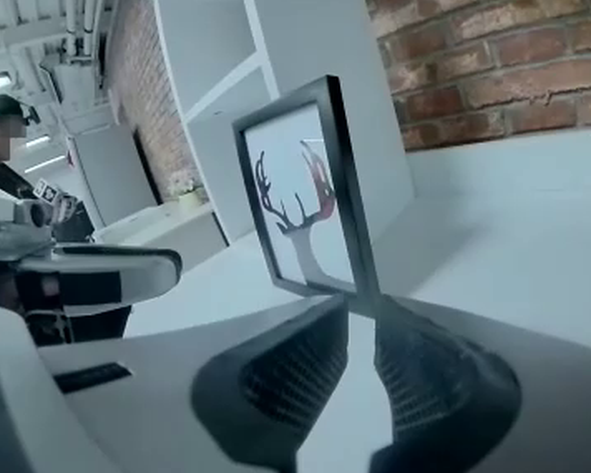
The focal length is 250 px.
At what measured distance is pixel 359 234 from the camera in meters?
0.189

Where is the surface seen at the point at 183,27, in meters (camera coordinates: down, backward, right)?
(-0.358, -0.359, -0.232)

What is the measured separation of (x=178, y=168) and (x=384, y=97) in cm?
149.7

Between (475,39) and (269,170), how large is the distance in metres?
0.386

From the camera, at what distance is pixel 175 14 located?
13.48 inches

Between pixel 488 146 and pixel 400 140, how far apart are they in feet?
0.457

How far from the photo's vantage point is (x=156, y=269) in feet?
0.560

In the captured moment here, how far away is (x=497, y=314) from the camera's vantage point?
15.4 cm

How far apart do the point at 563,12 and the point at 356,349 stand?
0.513m

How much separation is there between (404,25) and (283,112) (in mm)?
347

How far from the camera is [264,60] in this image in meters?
0.201

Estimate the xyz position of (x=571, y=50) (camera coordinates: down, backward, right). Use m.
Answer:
(-0.249, -0.148, 0.385)

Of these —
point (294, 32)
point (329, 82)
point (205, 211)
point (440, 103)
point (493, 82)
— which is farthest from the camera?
point (205, 211)

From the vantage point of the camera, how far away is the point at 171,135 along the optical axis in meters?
1.381

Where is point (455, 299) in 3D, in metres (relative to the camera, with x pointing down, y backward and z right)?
(0.061, -0.188, 0.131)

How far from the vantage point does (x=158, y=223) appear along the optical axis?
1175 millimetres

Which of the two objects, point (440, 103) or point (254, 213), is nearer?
point (254, 213)

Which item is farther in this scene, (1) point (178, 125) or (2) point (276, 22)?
(1) point (178, 125)

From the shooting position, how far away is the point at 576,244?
0.146 meters

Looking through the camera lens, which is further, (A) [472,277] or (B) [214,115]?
(B) [214,115]

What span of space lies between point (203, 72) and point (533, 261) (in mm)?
564

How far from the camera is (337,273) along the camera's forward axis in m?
0.226

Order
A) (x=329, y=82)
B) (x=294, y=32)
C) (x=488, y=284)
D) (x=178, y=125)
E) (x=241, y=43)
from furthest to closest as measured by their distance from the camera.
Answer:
(x=178, y=125) → (x=241, y=43) → (x=294, y=32) → (x=488, y=284) → (x=329, y=82)
